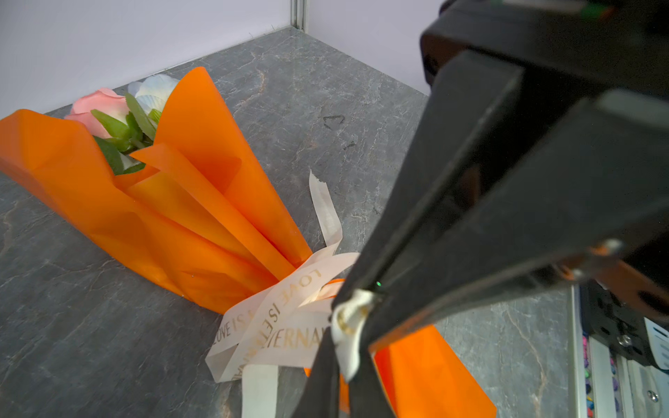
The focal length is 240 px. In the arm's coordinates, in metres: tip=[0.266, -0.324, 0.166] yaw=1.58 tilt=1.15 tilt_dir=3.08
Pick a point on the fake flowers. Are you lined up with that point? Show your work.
Fake flowers: pixel (105, 108)
Going straight down, the gripper lands at: (311, 378)
Error right in the picture ~ -0.233 m
Error up in the picture ~ 0.210 m
Picture right, in the arm's axes = (cos(yaw), sin(yaw)) = (cos(1.58), sin(1.58)) = (-0.009, 1.000)
Picture up, in the arm's axes = (-sin(yaw), cos(yaw)) = (-1.000, -0.009)
Move = error right * picture right + error up * picture up = -0.233 * (-0.009, 1.000) + 0.210 * (-1.000, -0.009) = (-0.208, -0.235) m
Target = tip + move = (0.266, -0.324) + (-0.208, -0.235) = (0.058, -0.559) m
Distance to move = sqrt((-0.208)**2 + (-0.235)**2) = 0.314 m
Lined up (within 0.02 m)? 0.314 >= 0.02, so no
